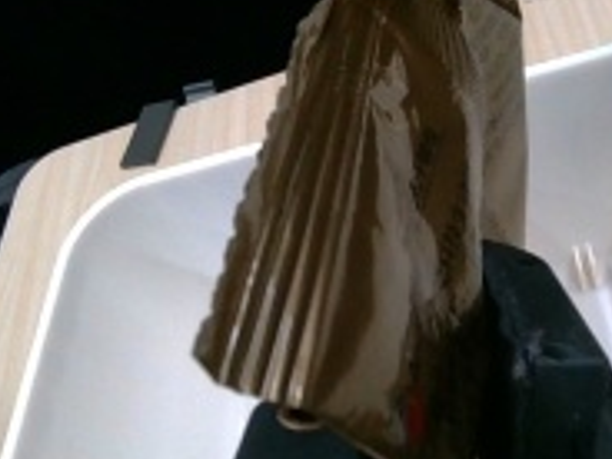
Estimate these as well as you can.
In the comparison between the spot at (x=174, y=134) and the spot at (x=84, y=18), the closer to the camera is the spot at (x=174, y=134).
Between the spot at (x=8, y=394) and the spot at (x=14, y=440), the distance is 0.162 m.
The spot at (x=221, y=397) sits 0.261 m from the camera.
